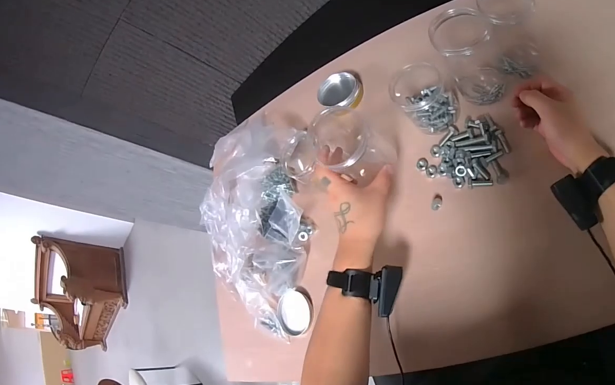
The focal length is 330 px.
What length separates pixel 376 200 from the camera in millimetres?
437

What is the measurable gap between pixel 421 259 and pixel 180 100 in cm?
144.9

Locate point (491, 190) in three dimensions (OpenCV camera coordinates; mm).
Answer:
(256, -9, 406)

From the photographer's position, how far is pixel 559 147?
30.7cm

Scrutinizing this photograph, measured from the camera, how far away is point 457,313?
0.383 meters

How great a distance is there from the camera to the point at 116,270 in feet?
12.294

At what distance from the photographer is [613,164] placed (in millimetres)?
252

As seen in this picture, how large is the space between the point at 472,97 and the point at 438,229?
0.223 m

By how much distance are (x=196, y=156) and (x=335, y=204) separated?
1457mm

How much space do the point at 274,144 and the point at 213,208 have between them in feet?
0.677

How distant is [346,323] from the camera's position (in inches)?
15.29

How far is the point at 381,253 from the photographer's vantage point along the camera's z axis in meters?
0.492

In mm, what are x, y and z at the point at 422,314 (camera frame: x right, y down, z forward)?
(160, 174, 419)

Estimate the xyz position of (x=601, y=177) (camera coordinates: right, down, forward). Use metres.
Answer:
(0.327, -0.031, 0.258)

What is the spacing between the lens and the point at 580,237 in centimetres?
30.8

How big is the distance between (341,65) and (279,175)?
0.906 feet

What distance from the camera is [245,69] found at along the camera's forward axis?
5.062ft

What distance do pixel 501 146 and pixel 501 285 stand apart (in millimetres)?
202
